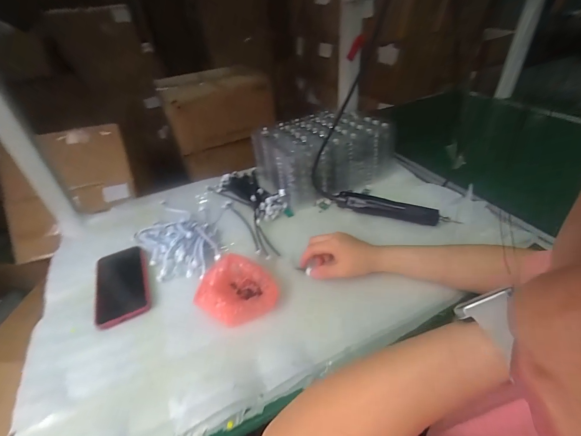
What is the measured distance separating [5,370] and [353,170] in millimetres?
1305

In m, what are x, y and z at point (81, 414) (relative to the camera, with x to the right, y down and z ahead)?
(-0.249, 0.235, 0.349)

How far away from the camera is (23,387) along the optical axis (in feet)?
1.215

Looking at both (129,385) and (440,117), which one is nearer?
(129,385)

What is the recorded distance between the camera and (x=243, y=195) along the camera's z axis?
697 millimetres

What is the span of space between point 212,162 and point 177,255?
1283mm

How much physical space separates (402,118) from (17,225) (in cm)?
165.3

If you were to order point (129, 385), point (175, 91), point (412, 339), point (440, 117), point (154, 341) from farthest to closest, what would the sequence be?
point (175, 91), point (440, 117), point (154, 341), point (129, 385), point (412, 339)

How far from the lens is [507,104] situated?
3.777 ft

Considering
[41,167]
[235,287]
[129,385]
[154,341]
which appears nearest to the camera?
[129,385]

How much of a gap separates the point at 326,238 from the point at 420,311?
17.9 centimetres

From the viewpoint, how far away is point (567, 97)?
3.683 feet

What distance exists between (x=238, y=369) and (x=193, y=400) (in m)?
0.061

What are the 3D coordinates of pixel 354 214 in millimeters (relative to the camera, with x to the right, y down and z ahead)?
(133, -8, 613)

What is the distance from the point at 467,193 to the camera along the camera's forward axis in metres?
0.628

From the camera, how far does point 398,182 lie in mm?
692

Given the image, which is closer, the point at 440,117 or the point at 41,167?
the point at 41,167

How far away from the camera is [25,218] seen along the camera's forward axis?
122.9 centimetres

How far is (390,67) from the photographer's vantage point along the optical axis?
5.071 feet

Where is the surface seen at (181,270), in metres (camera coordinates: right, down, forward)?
(-0.191, 0.091, 0.512)

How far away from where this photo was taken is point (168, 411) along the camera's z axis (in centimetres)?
34.8

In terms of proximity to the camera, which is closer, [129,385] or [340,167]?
[129,385]

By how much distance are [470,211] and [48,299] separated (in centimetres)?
79.2
